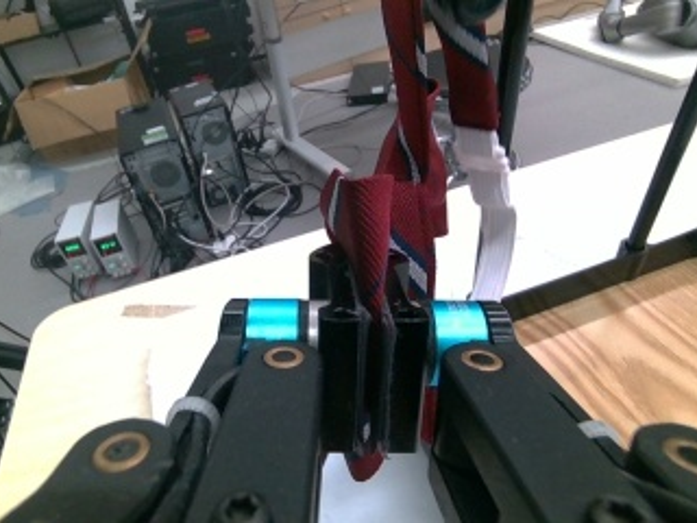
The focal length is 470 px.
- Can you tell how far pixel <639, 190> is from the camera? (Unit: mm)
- Its depth is about 348 millimetres.
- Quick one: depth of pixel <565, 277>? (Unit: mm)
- 249 millimetres, roughly.
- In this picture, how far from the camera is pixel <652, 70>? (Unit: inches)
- 76.9 inches, roughly.
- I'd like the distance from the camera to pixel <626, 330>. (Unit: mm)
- 245 millimetres or so.
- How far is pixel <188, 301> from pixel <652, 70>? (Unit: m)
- Best guess: 2.224 metres.
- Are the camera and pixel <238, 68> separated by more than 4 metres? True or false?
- False
